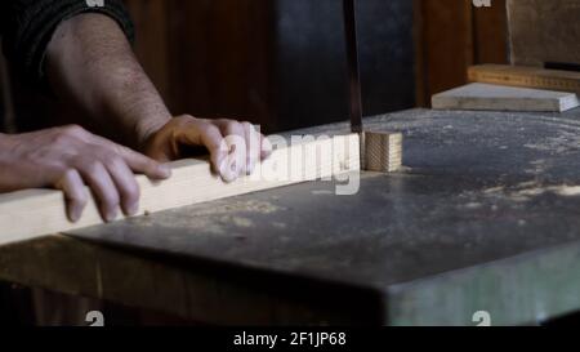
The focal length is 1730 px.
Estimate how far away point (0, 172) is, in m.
1.87
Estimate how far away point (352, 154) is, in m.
2.03
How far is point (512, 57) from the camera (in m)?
2.65
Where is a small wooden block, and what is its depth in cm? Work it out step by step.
Pixel: (382, 151)
Opposite edges: (374, 132), (389, 172)
Apparent span = sqrt((389 - 374)^2 + (172 - 132)^2) = 43 px
True span ≈ 5.0 cm
Depth = focal length * true span / apparent span = 1730 * 5.0 / 43 = 201.2 cm
